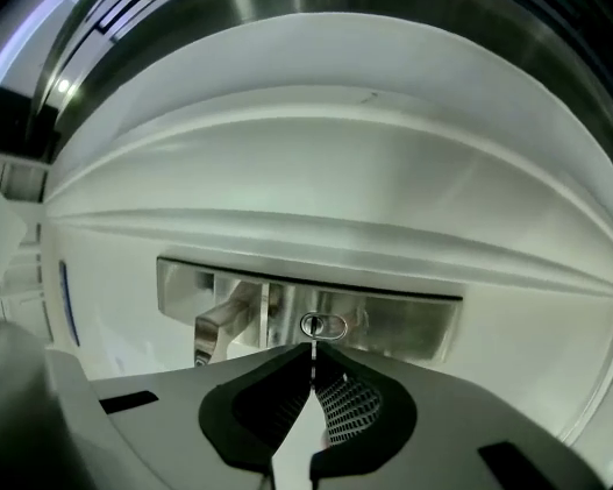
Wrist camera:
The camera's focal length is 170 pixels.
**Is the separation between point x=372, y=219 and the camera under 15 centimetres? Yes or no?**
yes

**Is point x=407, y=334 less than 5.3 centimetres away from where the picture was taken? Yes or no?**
no

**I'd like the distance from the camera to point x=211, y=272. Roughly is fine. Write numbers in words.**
sixteen centimetres

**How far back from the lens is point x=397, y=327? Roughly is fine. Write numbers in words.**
thirteen centimetres

